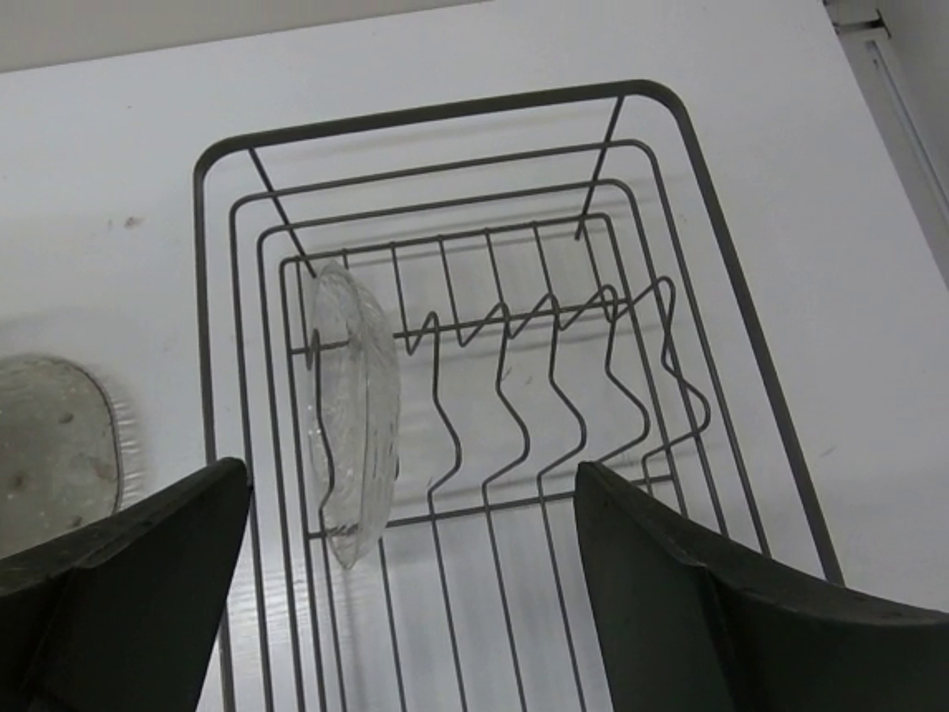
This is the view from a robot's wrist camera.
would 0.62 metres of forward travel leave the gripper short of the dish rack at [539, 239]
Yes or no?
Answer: no
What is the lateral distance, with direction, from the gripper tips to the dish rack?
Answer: Centering the tool tip on the dish rack calls for a sideways translation of 0.073 metres right.
